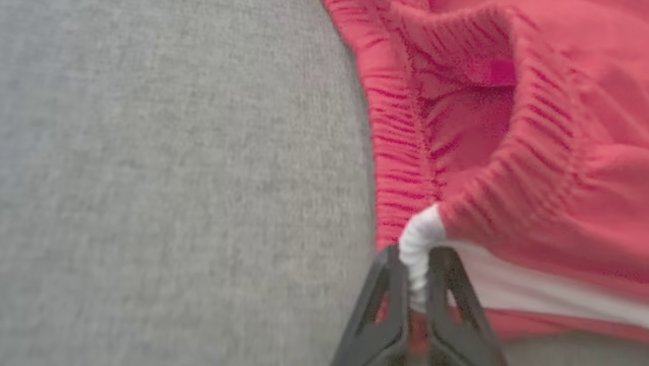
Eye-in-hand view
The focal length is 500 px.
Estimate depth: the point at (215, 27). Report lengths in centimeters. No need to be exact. 16 centimeters
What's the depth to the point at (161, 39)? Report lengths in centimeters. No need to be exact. 15 centimeters
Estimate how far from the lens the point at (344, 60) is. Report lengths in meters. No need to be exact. 0.16 meters
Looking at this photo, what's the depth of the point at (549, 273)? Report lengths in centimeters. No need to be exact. 11 centimeters
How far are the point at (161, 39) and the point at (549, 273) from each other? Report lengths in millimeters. 123 millimeters
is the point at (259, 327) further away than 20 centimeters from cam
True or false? False
